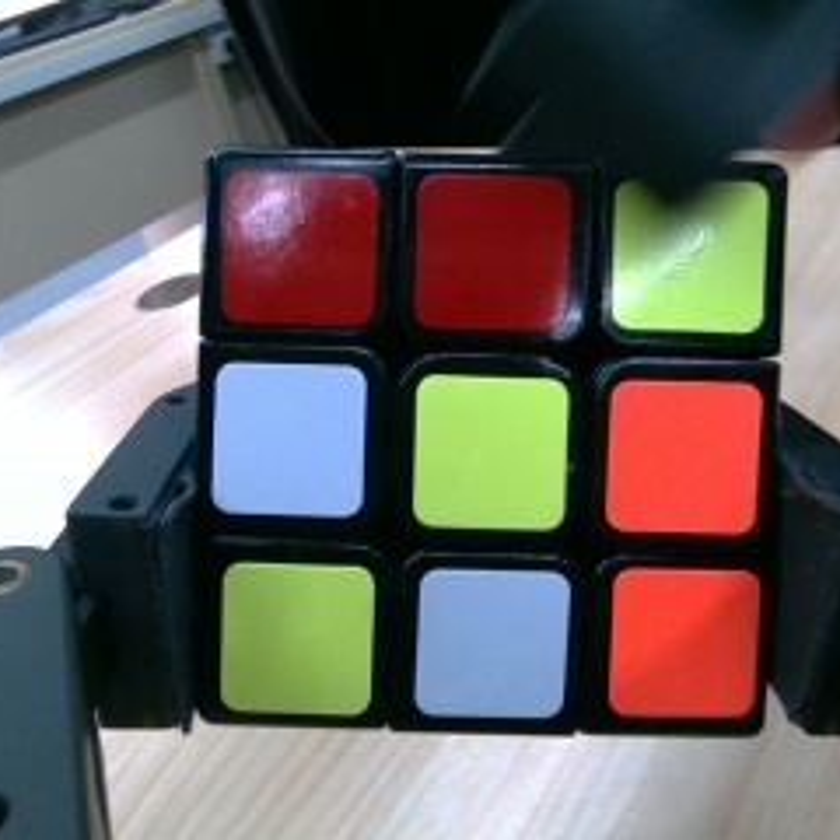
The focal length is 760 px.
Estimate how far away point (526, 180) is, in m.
0.08
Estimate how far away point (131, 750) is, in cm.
21.1
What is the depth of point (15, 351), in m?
0.47
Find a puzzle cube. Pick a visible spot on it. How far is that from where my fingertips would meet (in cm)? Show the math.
Where the fingertips would meet: at (445, 470), depth ≈ 11.4 cm
Puzzle cube: at (488, 456), depth ≈ 8.1 cm
Forward = object depth − fingertip depth = 8.1 − 11.4 = -3.3 cm
Right of the fingertips ≈ 0.2 cm
Down from the fingertips ≈ -0.4 cm
Straight-line distance = √(forward² + right² + down²) = √((-3.3)² + 0.2² + (-0.4)²) = 3.3 cm
